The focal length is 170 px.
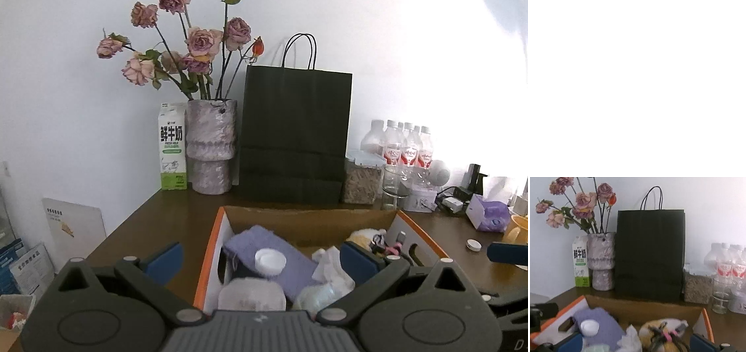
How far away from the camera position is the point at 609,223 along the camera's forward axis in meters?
0.730

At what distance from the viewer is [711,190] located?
0.565 m

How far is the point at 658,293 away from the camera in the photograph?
0.592 m

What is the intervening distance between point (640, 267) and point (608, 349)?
378mm

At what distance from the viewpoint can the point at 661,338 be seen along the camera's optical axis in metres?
0.270

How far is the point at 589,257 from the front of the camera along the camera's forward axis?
66.4 cm

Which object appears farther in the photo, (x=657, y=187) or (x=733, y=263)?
(x=657, y=187)

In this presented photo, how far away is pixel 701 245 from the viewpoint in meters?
0.624

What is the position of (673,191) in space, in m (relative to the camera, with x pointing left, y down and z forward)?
(-0.141, -0.301, 0.617)

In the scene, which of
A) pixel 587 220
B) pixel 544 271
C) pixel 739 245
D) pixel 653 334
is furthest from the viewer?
pixel 544 271

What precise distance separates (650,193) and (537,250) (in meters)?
0.777

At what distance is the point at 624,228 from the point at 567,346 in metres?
0.547

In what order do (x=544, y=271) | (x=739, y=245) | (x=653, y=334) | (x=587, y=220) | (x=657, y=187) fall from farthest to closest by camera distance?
(x=544, y=271) → (x=587, y=220) → (x=657, y=187) → (x=739, y=245) → (x=653, y=334)

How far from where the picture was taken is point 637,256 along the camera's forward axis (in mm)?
603

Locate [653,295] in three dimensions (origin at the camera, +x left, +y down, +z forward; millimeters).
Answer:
(-58, 114, 600)

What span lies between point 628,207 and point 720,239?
40.0cm

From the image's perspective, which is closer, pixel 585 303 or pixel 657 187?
pixel 585 303

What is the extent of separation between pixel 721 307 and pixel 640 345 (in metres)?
0.329

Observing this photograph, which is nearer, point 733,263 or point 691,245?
point 733,263

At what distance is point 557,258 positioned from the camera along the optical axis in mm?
887

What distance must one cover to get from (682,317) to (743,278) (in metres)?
0.338

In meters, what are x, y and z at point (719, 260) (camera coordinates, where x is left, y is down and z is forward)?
(-0.310, -0.027, 0.580)

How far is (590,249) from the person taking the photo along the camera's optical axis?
0.654m
